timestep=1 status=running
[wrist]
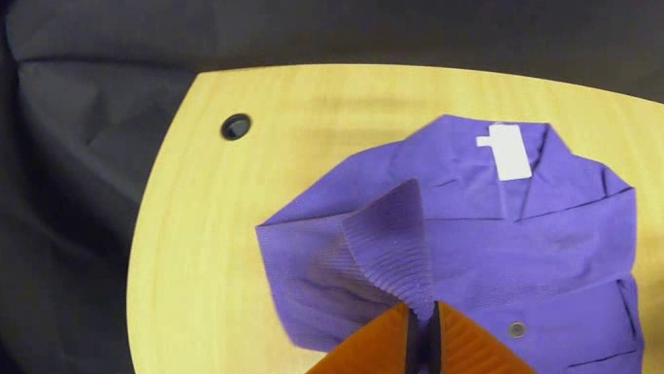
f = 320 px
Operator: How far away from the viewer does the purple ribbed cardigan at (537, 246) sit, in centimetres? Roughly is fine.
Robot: 33 centimeters.
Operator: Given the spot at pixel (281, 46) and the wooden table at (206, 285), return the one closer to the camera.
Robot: The wooden table at (206, 285).
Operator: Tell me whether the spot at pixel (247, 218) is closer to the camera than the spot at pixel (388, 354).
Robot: Nope.
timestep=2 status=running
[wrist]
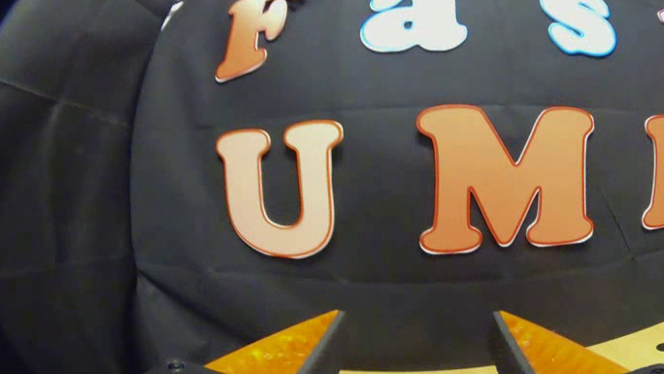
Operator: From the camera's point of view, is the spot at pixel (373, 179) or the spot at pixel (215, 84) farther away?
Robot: The spot at pixel (215, 84).
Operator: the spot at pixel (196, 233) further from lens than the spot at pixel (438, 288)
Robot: Yep.
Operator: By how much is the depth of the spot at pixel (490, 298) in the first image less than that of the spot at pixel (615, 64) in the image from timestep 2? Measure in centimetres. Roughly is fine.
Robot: 10 centimeters.
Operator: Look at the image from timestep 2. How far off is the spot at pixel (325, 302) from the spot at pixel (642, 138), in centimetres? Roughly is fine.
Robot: 86 centimeters.
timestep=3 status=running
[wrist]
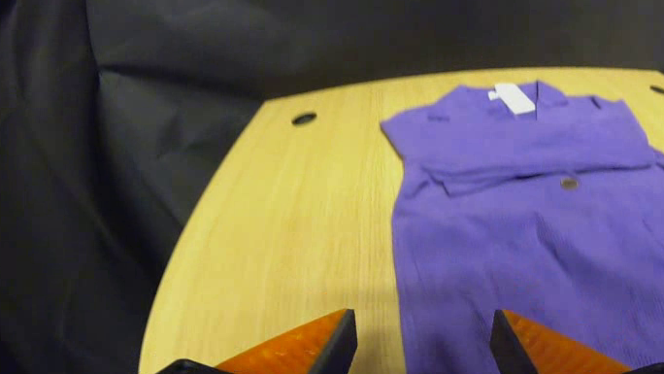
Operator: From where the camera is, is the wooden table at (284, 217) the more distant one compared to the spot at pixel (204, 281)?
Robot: Yep.
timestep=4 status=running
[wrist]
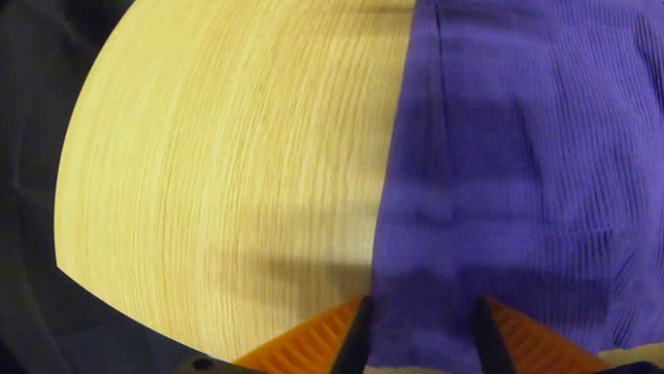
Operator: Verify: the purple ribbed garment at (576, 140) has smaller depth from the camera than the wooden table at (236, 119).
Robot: Yep.
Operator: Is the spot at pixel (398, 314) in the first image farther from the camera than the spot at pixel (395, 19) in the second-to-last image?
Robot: Nope.
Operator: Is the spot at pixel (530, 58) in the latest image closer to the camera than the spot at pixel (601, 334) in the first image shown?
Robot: Yep.
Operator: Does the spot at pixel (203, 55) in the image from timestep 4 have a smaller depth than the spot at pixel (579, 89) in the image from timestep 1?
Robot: Yep.
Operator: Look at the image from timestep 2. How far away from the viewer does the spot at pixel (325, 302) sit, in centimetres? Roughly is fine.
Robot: 69 centimeters.
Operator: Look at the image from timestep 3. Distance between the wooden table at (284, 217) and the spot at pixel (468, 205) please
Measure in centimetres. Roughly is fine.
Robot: 24 centimeters.
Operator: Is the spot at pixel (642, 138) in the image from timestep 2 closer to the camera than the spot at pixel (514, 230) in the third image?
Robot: Nope.
